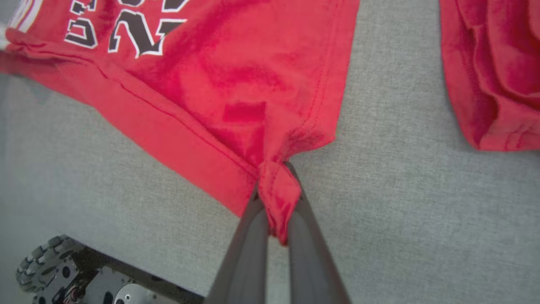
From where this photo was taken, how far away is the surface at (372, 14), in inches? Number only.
5.7

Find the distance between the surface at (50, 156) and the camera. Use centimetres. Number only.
19.7

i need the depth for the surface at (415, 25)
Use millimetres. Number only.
138

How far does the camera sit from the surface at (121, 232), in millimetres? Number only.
181

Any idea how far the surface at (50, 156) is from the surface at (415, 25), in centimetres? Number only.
33.6

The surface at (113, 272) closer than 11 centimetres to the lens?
Nope.

